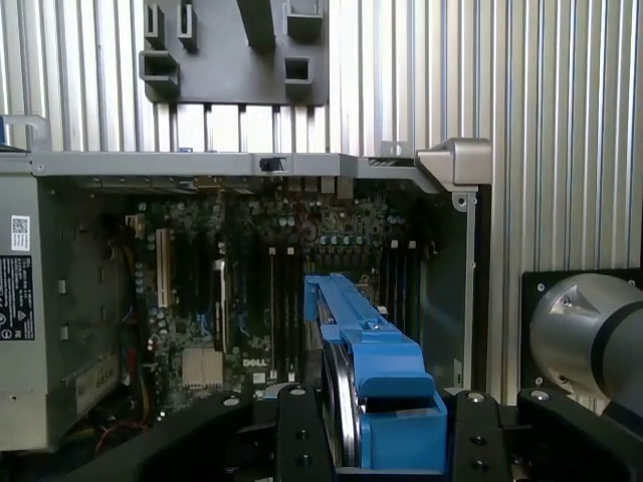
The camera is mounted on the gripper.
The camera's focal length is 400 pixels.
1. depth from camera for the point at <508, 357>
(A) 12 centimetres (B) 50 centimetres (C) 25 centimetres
(B)
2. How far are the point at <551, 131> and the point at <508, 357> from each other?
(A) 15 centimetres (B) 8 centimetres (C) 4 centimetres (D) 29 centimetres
(D)
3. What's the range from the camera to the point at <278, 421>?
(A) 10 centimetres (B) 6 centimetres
(A)
